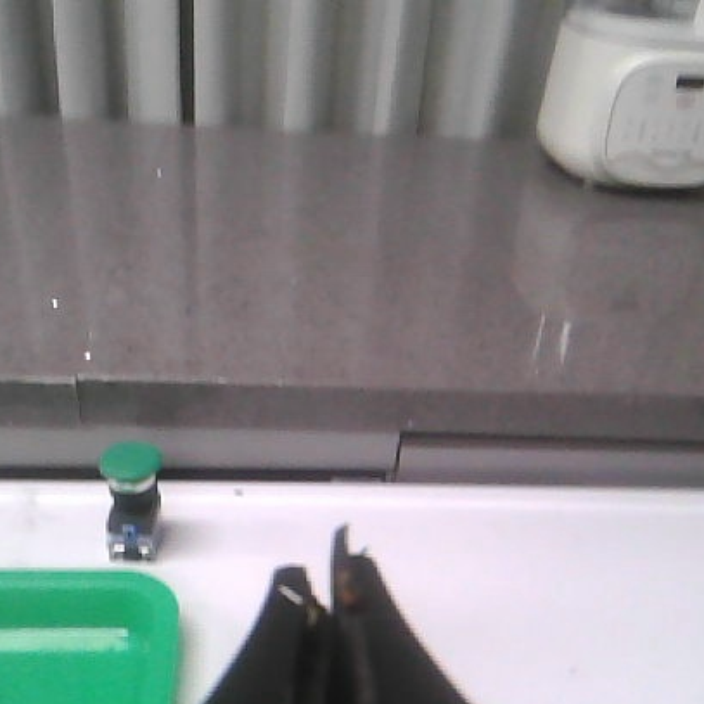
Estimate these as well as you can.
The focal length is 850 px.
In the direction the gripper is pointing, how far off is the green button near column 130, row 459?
roughly 382 mm
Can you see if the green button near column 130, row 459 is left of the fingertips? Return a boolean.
true
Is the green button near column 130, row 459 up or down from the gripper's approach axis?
down
